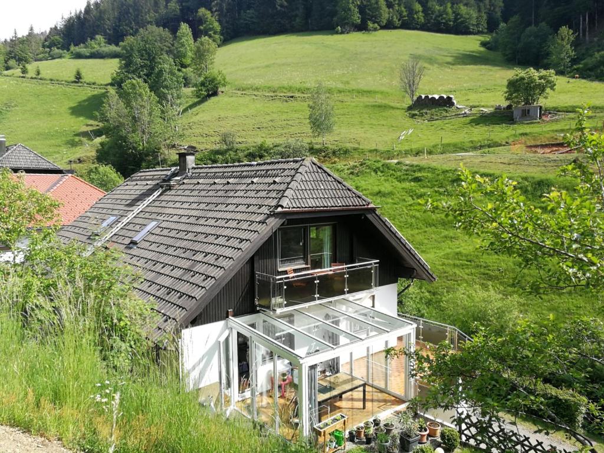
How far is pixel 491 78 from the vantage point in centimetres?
7119

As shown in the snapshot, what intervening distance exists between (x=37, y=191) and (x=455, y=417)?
35.1 ft

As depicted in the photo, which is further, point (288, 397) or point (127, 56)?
point (127, 56)

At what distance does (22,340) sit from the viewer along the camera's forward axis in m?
4.70

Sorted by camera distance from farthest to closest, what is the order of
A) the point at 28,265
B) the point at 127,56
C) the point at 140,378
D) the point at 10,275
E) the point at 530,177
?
the point at 127,56
the point at 530,177
the point at 28,265
the point at 10,275
the point at 140,378

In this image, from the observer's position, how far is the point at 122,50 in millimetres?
79750

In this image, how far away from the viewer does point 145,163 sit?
4647cm

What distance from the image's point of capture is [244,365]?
32.2 feet

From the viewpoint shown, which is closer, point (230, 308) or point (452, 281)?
point (230, 308)

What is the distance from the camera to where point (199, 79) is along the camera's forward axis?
76.3 m

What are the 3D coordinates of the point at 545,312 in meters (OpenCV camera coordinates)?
(9.38, 3.32, 16.12)

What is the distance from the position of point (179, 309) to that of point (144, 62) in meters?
76.4

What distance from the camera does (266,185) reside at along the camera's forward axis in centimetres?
1138

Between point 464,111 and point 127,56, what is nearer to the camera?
point 464,111

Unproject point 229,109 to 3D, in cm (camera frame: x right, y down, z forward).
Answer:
(-1098, -1779, 6372)

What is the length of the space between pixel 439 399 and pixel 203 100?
7175 centimetres

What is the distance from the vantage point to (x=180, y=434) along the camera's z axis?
3.61 meters

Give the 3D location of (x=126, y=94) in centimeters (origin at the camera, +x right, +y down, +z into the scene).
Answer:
(-2284, -1716, 5459)

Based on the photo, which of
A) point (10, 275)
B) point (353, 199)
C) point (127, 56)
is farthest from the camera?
point (127, 56)

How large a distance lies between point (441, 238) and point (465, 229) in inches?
748

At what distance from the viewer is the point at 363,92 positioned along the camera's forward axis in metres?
66.9

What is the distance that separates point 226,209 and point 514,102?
46.9 metres

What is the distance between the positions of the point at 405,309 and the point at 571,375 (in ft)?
39.3
